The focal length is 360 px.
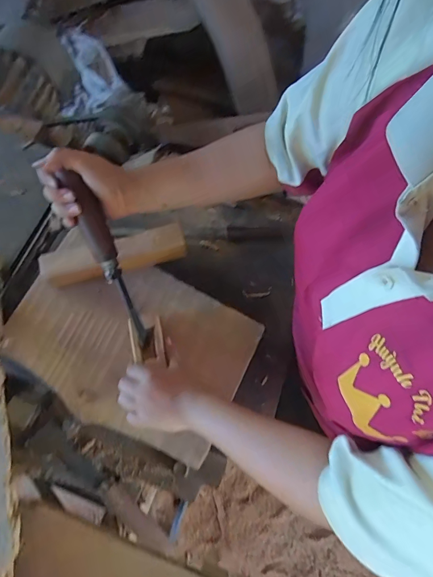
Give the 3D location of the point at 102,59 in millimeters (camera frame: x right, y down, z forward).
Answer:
(-419, -841, 1306)

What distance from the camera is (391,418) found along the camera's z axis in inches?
9.11

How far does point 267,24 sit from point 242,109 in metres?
0.27

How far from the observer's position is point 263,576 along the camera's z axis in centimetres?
109.1

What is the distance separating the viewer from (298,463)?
1.125ft

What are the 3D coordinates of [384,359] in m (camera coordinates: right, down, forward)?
(0.110, 0.047, 0.232)

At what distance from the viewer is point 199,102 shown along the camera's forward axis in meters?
1.43

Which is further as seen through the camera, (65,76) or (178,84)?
(178,84)

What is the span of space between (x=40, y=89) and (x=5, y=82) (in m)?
0.10

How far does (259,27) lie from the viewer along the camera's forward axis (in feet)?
3.88

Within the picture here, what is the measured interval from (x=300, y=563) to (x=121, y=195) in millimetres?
1212

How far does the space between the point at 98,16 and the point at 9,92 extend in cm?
48.8

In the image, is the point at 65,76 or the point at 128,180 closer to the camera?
the point at 128,180

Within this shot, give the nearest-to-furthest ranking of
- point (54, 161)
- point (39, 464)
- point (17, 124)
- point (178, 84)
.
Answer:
1. point (54, 161)
2. point (39, 464)
3. point (17, 124)
4. point (178, 84)

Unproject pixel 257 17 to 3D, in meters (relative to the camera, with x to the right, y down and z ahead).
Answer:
(0.133, -0.876, 1.149)

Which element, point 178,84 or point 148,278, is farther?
point 178,84

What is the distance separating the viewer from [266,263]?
23.80 inches

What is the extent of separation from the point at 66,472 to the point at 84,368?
0.594 ft

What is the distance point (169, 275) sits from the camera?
1.911 feet

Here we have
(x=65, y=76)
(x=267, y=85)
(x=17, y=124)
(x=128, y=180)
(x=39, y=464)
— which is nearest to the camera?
(x=128, y=180)

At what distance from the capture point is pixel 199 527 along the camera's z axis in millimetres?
1062

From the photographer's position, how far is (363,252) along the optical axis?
261 millimetres

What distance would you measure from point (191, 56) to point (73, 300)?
125.4 centimetres
